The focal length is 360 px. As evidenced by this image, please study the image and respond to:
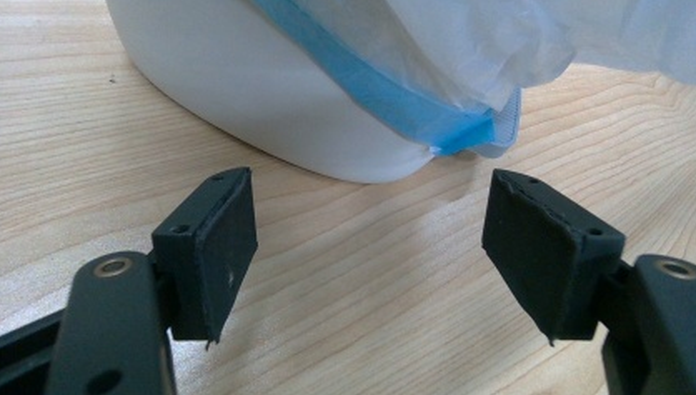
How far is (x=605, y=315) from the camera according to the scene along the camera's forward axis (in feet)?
0.243

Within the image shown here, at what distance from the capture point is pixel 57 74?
163 mm

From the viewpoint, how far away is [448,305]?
0.523 feet

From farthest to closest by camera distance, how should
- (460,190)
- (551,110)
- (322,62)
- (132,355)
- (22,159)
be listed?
(551,110)
(460,190)
(22,159)
(322,62)
(132,355)

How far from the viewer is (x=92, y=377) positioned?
0.048 metres

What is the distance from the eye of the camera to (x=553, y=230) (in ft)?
0.259

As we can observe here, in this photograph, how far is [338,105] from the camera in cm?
13.1

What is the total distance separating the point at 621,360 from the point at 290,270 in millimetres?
110

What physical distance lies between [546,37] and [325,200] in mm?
110

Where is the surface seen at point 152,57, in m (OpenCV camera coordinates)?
(-0.083, -0.060, 0.153)

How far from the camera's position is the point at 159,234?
71mm

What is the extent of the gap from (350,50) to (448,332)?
0.118 m

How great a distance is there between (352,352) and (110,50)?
0.600 ft

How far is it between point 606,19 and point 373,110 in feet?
0.228

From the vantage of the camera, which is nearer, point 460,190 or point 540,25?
point 540,25

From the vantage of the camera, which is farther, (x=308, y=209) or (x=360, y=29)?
(x=308, y=209)

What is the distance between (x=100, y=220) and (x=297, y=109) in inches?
3.36

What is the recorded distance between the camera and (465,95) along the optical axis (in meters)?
0.115

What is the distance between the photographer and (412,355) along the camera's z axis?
14.3 centimetres

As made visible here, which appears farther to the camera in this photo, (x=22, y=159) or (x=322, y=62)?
(x=22, y=159)

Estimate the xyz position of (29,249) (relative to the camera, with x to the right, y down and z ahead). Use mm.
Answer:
(-110, 18, 124)

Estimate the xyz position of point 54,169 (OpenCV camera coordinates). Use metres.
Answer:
(-0.115, -0.011, 0.140)

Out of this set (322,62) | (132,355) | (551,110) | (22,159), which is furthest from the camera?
(551,110)
